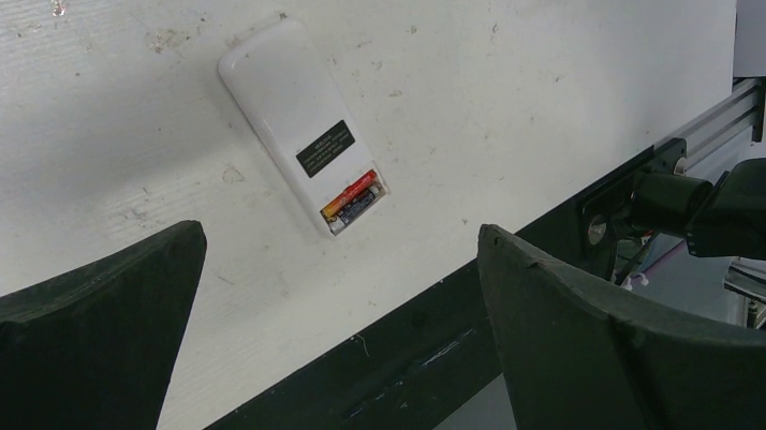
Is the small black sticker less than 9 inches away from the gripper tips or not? Yes
